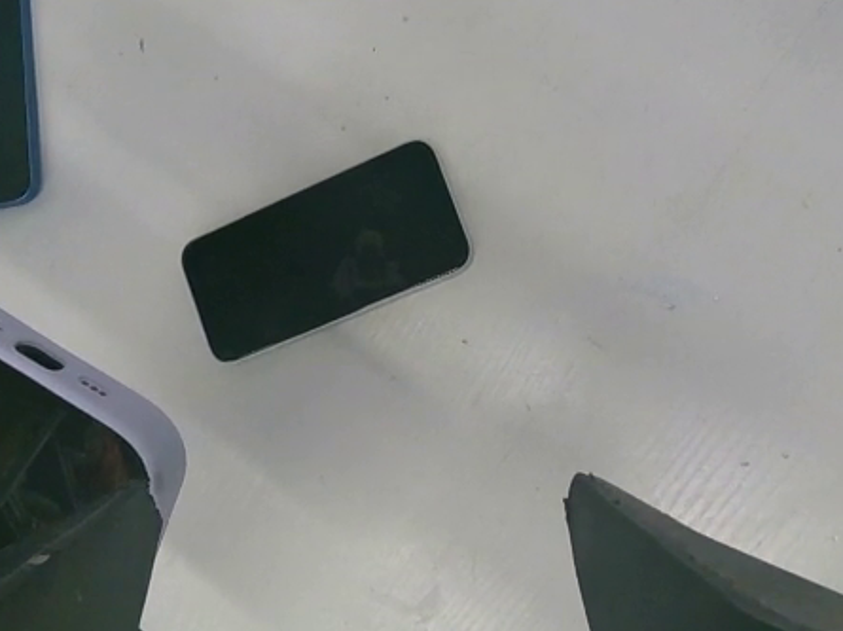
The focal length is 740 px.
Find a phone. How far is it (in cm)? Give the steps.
Position in the image: (376, 234)
Edges: (198, 308), (452, 199)
Size in pixels = sqrt((452 - 198)^2 + (308 - 199)^2) = 276 px
True size: about 14.3 cm
Distance = focal length * true size / size in pixels = 740 * 14.3 / 276 = 38.3 cm
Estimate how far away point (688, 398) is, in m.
0.33
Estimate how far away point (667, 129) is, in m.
0.34
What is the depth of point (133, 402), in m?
0.15
